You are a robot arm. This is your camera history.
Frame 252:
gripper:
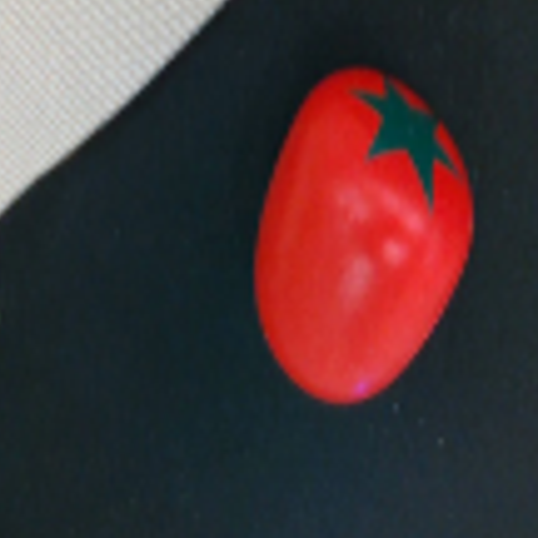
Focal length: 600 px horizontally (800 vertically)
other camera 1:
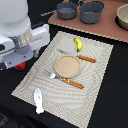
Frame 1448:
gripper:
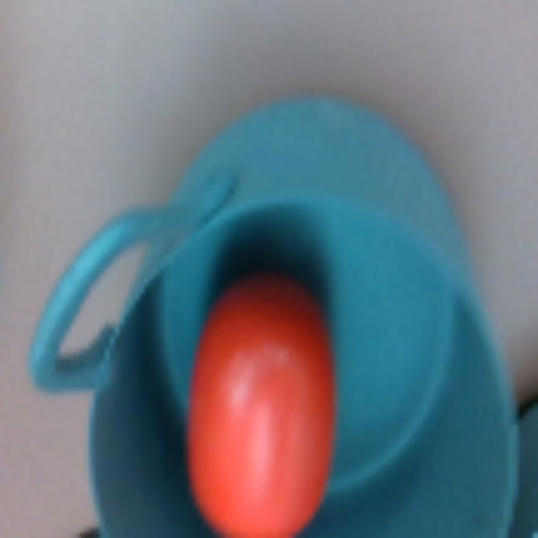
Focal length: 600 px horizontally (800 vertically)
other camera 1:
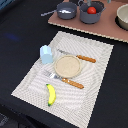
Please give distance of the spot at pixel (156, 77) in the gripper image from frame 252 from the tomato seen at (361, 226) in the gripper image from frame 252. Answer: Roughly 53 mm.
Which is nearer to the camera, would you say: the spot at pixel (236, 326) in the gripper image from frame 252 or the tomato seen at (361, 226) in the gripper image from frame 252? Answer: The tomato seen at (361, 226) in the gripper image from frame 252, by the look of it.
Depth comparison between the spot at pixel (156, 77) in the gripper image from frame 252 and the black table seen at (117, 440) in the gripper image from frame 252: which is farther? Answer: The black table seen at (117, 440) in the gripper image from frame 252 is the more distant one.
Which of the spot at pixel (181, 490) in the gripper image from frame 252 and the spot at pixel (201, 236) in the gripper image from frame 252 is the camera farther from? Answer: The spot at pixel (181, 490) in the gripper image from frame 252, I'd say.
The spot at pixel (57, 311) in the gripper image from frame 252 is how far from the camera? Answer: The spot at pixel (57, 311) in the gripper image from frame 252 sits about 167 mm away.
